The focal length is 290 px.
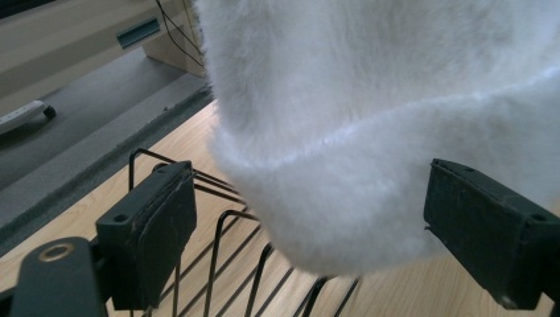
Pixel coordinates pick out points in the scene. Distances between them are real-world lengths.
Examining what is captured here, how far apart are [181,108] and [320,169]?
4.901 ft

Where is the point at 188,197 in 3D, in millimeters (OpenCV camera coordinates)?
(-30, 12, 92)

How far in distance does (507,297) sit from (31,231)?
1.44 m

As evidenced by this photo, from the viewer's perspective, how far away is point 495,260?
6.9cm

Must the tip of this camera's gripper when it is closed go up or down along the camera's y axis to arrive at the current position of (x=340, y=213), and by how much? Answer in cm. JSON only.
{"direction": "down", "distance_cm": 1.8}

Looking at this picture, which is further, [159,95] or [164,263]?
[159,95]

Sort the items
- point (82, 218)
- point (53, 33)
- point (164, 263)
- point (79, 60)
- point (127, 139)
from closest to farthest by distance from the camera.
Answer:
point (164, 263) → point (82, 218) → point (53, 33) → point (79, 60) → point (127, 139)

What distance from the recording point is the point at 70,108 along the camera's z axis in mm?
1569

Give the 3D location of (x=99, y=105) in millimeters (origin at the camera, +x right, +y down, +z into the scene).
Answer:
(-996, -297, 1570)

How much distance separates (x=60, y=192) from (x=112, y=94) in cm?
67.9

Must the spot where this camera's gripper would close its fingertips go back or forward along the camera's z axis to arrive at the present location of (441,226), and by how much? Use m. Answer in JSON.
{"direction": "back", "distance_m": 0.020}

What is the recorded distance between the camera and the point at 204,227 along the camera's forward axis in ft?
1.17

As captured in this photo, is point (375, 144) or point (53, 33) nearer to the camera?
point (375, 144)

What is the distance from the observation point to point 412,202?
0.12 m

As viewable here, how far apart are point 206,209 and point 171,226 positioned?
304 mm

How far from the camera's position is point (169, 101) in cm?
155.5

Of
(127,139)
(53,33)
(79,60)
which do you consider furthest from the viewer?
(127,139)

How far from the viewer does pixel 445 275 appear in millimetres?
297

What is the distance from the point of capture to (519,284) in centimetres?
6.4

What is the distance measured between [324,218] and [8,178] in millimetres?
1645

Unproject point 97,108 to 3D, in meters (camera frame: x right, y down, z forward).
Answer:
(-0.995, -0.271, 1.546)

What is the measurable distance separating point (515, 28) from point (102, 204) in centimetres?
45.7

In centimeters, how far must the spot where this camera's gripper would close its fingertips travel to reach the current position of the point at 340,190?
2.9

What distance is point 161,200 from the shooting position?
77mm

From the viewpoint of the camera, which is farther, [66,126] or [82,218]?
[66,126]

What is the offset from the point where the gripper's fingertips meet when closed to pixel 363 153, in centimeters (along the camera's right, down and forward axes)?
(3.0, -1.0, 2.2)

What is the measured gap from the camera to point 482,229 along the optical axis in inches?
2.89
